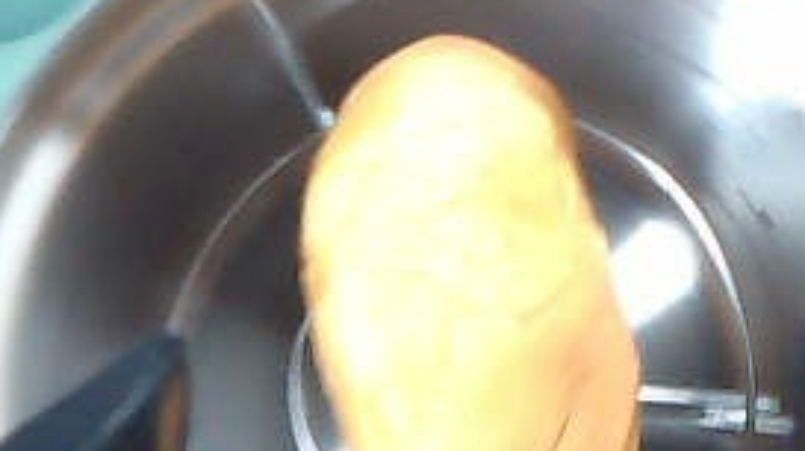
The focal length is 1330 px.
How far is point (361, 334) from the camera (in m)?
0.199
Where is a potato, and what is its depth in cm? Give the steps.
Location: (473, 340)
Edges: (321, 366), (610, 285)
Span in the image = sqrt((610 - 321)^2 + (366 - 285)^2) = 300 px
Physical span: about 4.6 cm
Distance = focal length * physical span / span in the image = 1330 * 4.6 / 300 = 20.4 cm
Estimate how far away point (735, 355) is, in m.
0.234
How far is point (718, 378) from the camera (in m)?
0.234
